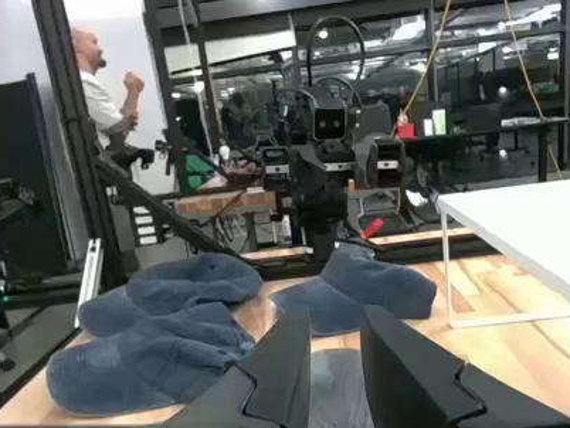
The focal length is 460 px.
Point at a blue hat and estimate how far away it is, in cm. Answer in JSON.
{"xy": [204, 278], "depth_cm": 69.1}
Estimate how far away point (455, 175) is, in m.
4.94
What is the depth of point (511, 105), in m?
4.79
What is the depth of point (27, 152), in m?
3.52
